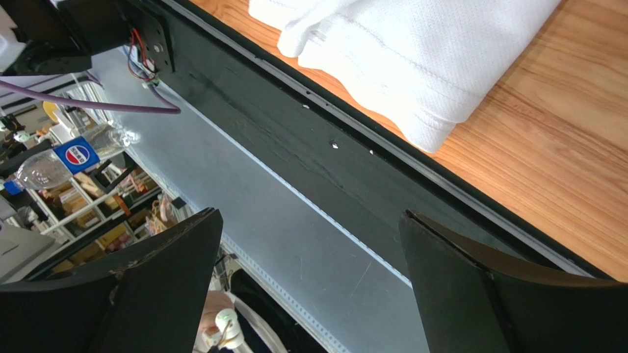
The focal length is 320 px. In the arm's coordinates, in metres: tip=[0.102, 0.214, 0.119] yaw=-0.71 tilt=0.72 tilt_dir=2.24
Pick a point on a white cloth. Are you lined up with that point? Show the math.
White cloth: pixel (417, 54)
Where the gripper would land if lowered straight down: (399, 131)
Error right in the picture ≈ -0.002 m
Error up in the picture ≈ 0.046 m
Picture right, in the arm's axes = (cos(yaw), sin(yaw)) = (cos(-0.71), sin(-0.71)) = (0.758, -0.652)
Picture up, in the arm's axes = (-sin(yaw), cos(yaw)) = (0.652, 0.758)
Move = error right · picture right + error up · picture up = -0.002 · (0.758, -0.652) + 0.046 · (0.652, 0.758) = (0.028, 0.036) m
Target = tip + move = (0.102, 0.214) + (0.028, 0.036) = (0.130, 0.250) m
Distance to move = √(0.028² + 0.036²) = 0.046 m
Lined up (within 0.02 m)? 0.046 ≥ 0.02, so no
